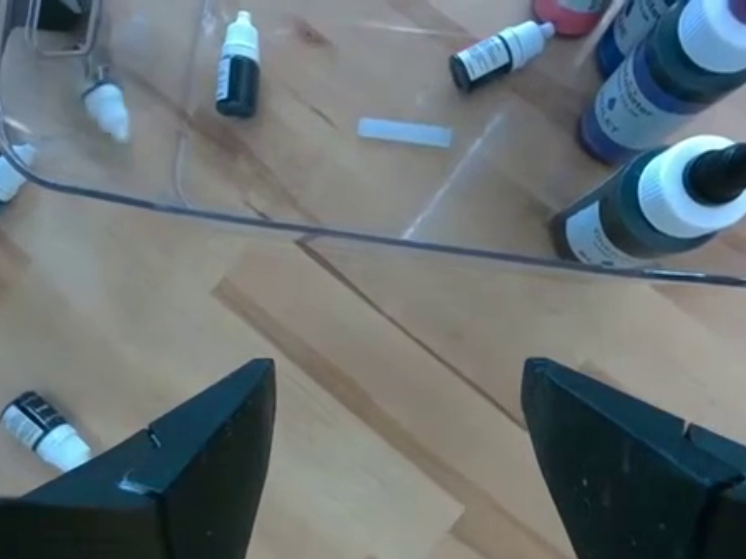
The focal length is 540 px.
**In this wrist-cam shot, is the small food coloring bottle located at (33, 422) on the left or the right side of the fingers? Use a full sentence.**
To center on the small food coloring bottle located at (33, 422), the arm must translate left.

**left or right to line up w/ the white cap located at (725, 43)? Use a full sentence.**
To grasp the white cap located at (725, 43), the jaws have to slide right.

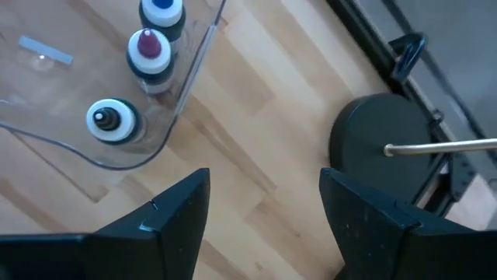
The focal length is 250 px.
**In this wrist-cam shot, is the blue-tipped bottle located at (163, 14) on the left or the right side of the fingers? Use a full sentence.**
To center on the blue-tipped bottle located at (163, 14), the arm must translate left.

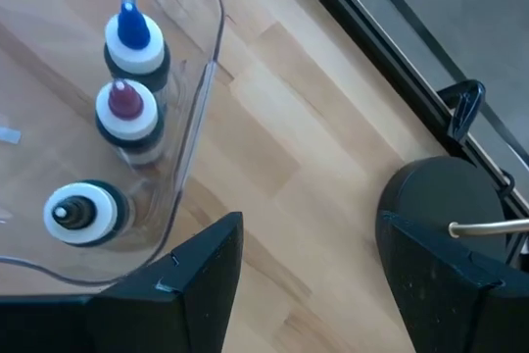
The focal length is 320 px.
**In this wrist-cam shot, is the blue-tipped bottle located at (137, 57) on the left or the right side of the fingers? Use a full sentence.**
To center on the blue-tipped bottle located at (137, 57), the arm must translate left.

